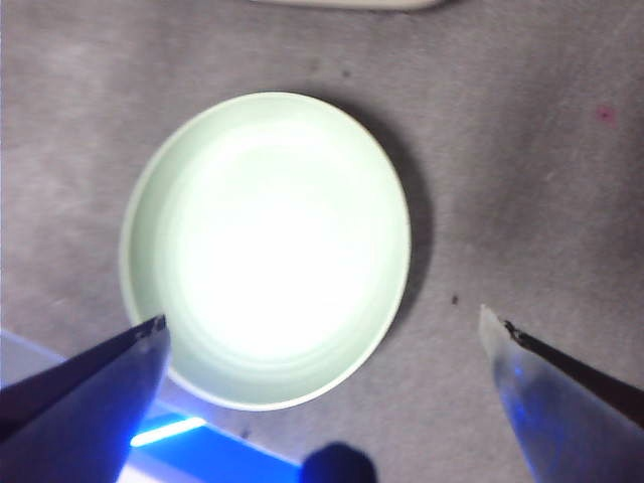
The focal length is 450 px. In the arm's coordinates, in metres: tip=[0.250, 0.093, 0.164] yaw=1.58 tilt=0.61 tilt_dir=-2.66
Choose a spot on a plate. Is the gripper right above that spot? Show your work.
Plate: pixel (151, 191)
Going straight down, the gripper lands at: (403, 321)
Error right in the picture ≈ -0.169 m
Error up in the picture ≈ 0.087 m
Picture right, in the arm's axes = (cos(yaw), sin(yaw)) = (cos(1.58), sin(1.58)) = (-0.009, 1.000)
Picture up, in the arm's axes = (-sin(yaw), cos(yaw)) = (-1.000, -0.009)
Move = error right * picture right + error up * picture up = -0.169 * (-0.009, 1.000) + 0.087 * (-1.000, -0.009) = (-0.085, -0.170) m
Target = tip + move = (0.250, 0.093) + (-0.085, -0.170) = (0.165, -0.077) m
Distance to move = sqrt((-0.085)^2 + (-0.170)^2) = 0.190 m
Lined up (within 0.02 m)? 0.190 >= 0.02, so no
